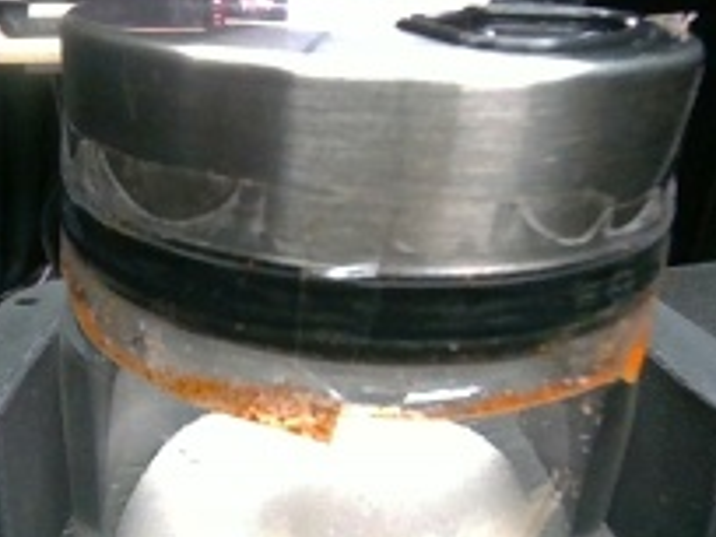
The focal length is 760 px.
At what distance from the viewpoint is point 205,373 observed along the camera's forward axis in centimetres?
6.4

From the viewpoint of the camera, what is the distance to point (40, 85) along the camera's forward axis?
1805 millimetres

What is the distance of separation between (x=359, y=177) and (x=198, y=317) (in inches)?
0.71

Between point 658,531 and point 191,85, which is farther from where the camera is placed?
point 658,531

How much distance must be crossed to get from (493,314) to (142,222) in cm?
2.9

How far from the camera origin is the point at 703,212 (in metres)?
1.29

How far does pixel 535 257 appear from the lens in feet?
0.20

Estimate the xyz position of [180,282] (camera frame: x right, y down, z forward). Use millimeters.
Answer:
(-15, 1, 62)

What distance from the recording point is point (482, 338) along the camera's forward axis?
0.208ft

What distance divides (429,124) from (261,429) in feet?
0.09

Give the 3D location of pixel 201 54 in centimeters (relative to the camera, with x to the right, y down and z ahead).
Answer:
(-1.2, -1.6, 5.6)

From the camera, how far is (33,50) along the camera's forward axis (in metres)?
1.28

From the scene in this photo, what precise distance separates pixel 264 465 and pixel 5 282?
2.08m

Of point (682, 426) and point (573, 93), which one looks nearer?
point (573, 93)

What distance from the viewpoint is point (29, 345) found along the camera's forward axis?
0.263 feet

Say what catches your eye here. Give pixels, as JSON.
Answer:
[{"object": "glass jar", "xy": [359, 215]}]

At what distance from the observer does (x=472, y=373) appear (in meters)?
0.06
